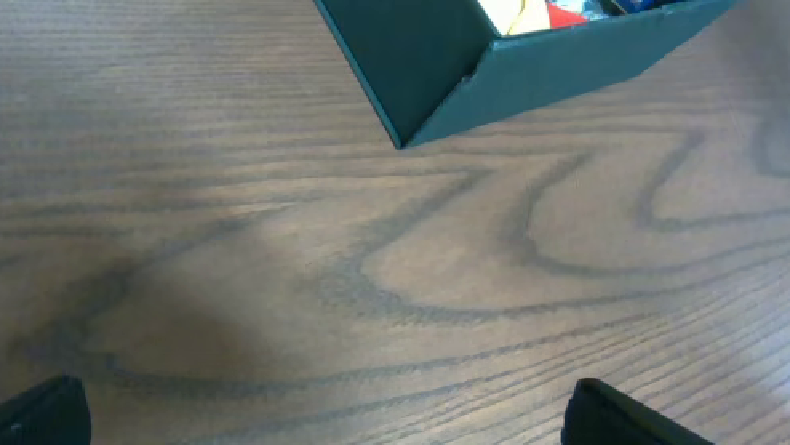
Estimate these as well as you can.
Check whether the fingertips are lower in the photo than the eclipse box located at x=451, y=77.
Yes
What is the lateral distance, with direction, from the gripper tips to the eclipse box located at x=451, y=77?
Right by 5.6 centimetres
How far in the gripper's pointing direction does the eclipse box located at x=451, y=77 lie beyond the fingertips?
15.4 centimetres
